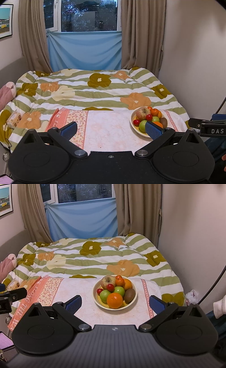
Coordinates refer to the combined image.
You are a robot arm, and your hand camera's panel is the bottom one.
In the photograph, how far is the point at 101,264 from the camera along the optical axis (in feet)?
3.154

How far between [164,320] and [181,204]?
119.1 centimetres

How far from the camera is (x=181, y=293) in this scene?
0.645 metres

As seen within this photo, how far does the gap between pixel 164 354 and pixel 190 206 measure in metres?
1.104

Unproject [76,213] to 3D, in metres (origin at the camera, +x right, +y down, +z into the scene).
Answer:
(-0.588, -0.880, 1.371)

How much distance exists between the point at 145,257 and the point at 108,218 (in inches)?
35.06

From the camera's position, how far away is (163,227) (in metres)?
1.268

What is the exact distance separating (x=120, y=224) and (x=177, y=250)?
0.812 m

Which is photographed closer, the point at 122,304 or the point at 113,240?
the point at 122,304

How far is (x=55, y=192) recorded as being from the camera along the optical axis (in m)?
1.107

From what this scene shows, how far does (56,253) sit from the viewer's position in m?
1.102

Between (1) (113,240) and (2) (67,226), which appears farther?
(2) (67,226)

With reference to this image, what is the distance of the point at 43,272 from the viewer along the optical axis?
91.0 cm

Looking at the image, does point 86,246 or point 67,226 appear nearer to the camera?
point 86,246

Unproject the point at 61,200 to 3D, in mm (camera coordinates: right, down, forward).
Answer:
(-814, -1089, 1224)

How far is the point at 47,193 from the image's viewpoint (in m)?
1.077

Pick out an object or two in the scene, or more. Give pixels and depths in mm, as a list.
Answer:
- bowl (133, 303): 437 mm

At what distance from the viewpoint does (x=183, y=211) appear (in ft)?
2.512
